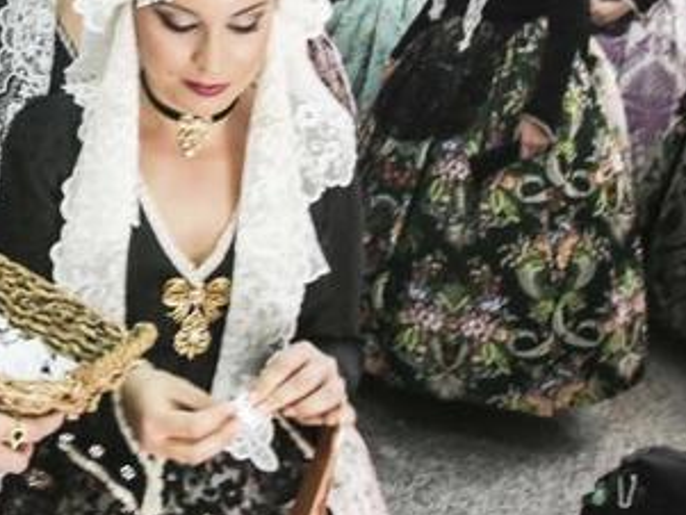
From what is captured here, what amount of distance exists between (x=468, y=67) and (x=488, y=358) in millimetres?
737

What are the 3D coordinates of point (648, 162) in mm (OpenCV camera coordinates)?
(1094, -344, 5214)

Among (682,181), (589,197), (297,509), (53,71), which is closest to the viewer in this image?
(297,509)

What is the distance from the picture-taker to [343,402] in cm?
150

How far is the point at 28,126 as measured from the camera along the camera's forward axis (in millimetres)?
1682

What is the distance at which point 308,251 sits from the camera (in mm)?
1648

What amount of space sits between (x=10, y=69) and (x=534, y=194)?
165 centimetres

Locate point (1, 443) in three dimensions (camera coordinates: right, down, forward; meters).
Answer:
(-0.29, 0.16, 1.19)

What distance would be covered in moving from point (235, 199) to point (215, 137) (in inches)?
3.0

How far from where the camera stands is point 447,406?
3813mm

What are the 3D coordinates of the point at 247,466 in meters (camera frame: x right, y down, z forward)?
(-0.10, 0.23, 1.55)

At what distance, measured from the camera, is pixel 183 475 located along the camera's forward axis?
1532 millimetres

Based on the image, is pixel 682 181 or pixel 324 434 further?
pixel 682 181

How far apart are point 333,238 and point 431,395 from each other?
6.59ft

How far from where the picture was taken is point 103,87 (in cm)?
161

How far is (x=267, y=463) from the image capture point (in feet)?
5.07

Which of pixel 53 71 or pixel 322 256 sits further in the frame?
pixel 53 71

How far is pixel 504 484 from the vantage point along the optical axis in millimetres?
3405

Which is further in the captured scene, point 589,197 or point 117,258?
point 589,197

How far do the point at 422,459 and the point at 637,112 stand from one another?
2.55 meters

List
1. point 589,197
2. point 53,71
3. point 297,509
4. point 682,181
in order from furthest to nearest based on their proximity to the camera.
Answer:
point 682,181, point 589,197, point 53,71, point 297,509

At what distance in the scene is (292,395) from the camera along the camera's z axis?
4.77ft

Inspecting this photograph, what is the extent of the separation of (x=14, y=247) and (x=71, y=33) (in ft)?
2.36
